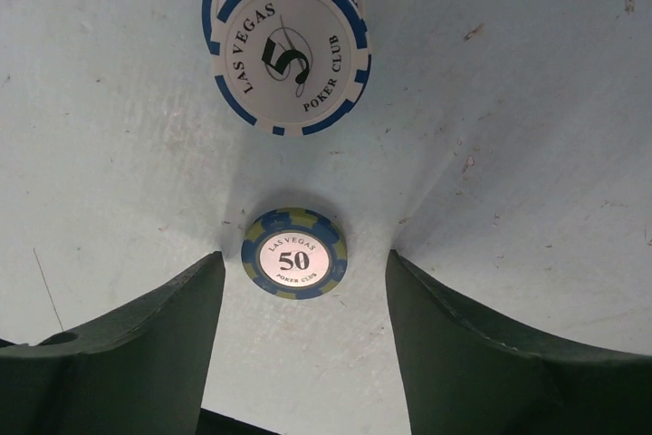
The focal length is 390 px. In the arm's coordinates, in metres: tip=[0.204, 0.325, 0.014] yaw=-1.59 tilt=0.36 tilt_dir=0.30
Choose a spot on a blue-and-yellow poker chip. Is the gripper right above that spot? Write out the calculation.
Blue-and-yellow poker chip: pixel (294, 245)
Spot straight below the gripper: (303, 262)
Error right in the picture ≈ -0.003 m
Error up in the picture ≈ 0.010 m
Picture right, in the arm's axes = (cos(yaw), sin(yaw)) = (cos(-1.59), sin(-1.59)) = (-0.019, -1.000)
Picture up, in the arm's axes = (-sin(yaw), cos(yaw)) = (1.000, -0.019)
Move = error right × picture right + error up × picture up = -0.003 × (-0.019, -1.000) + 0.010 × (1.000, -0.019) = (0.010, 0.003) m
Goal = tip + move = (0.204, 0.325) + (0.010, 0.003) = (0.214, 0.328) m
Distance to move = √(0.010² + 0.003²) = 0.010 m
Lined up (within 0.02 m)? 0.010 < 0.02, so yes
